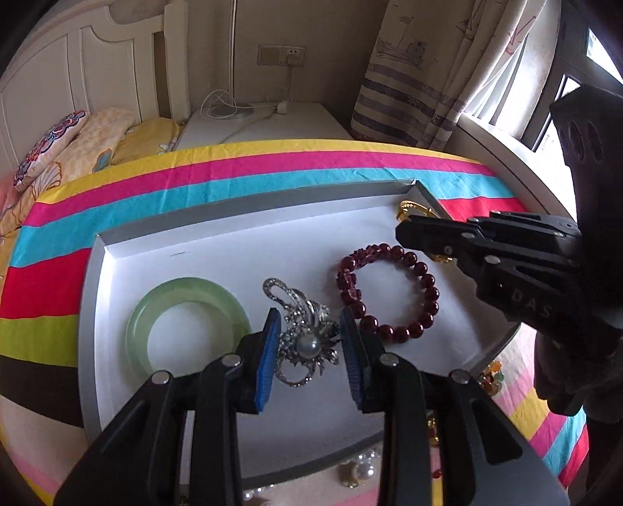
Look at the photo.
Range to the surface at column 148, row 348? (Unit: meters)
0.117 meters
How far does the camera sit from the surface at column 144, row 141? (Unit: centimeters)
54.6 centimeters
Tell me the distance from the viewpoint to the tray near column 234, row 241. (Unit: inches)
6.9 inches
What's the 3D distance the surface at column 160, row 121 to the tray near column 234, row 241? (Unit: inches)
31.9 inches
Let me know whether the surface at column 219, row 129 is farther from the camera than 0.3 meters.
yes
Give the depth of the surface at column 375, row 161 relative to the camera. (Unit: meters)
0.289 meters
